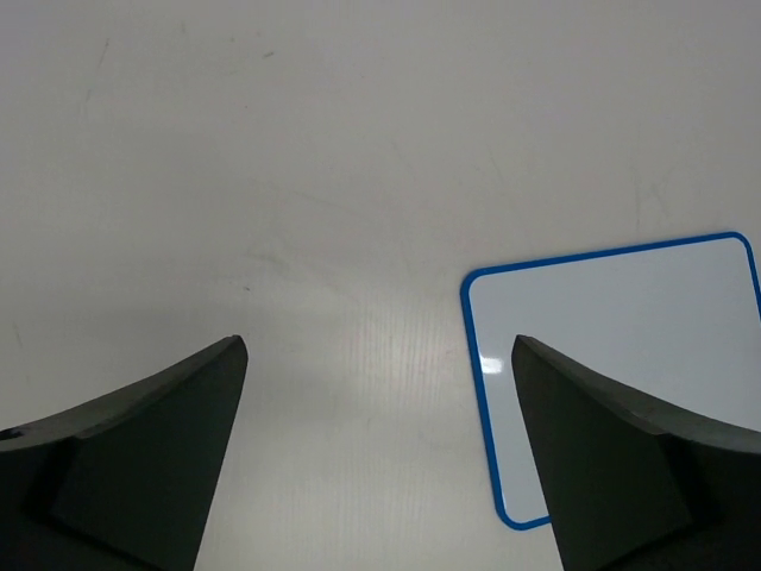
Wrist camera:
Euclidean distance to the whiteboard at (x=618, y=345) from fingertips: 329 millimetres.
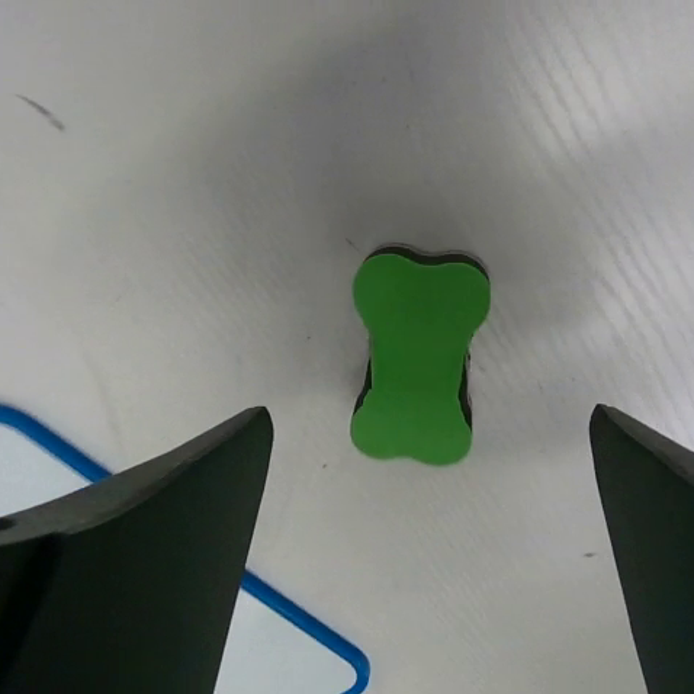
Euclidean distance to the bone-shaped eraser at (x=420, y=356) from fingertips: 33 millimetres.
